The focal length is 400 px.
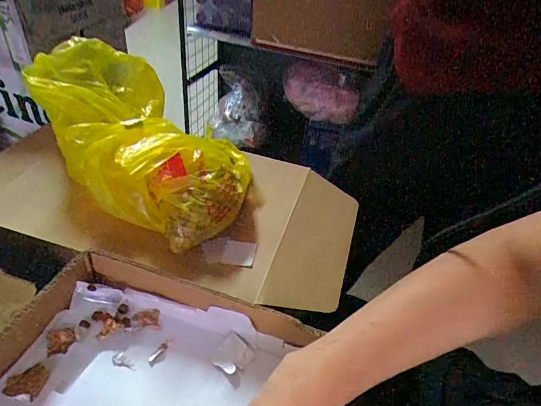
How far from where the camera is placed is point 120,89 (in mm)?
563

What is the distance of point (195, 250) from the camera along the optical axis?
442 mm

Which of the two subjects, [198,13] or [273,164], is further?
[198,13]

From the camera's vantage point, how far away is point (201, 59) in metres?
1.670

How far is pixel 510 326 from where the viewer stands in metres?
0.310

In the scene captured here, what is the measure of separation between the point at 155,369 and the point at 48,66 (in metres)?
0.391

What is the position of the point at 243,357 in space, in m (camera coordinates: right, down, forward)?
(-0.027, 0.153, 0.394)

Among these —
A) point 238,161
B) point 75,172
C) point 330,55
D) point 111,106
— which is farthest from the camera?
point 330,55

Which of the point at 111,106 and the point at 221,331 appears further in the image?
the point at 111,106

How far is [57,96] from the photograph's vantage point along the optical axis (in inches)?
18.80

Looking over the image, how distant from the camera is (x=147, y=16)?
1.373m

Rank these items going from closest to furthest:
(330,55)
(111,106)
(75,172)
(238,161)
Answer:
(75,172) → (111,106) → (238,161) → (330,55)

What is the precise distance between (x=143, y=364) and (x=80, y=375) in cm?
5.6

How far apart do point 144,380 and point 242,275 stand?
0.138 meters

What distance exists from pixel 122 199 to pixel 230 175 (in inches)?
5.18

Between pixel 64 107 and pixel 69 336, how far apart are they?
0.875 ft

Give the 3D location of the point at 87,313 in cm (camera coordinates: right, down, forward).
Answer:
(-19.4, 11.7, 42.1)

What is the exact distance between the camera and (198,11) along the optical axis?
1.451 m

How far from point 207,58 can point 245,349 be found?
155.9 cm

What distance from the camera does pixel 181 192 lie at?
447mm

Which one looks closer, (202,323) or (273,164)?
(202,323)

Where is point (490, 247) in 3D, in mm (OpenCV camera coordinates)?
(175, 35, 317)

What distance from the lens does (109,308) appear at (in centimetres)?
43.0
